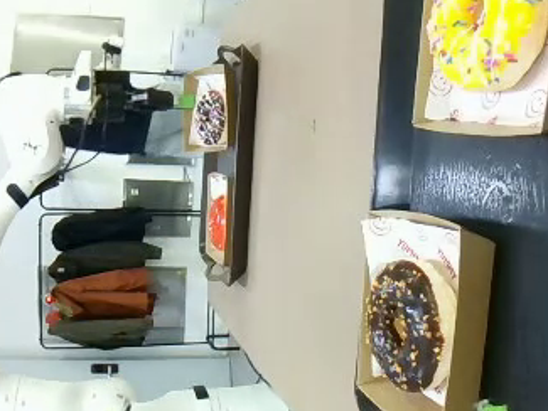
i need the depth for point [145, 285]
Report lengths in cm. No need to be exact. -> 417 centimeters
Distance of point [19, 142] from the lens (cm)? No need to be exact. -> 100 centimeters
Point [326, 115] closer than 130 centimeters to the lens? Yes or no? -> Yes
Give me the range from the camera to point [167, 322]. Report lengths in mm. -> 4460 millimeters
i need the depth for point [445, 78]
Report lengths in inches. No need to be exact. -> 14 inches
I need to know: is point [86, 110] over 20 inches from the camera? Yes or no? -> Yes
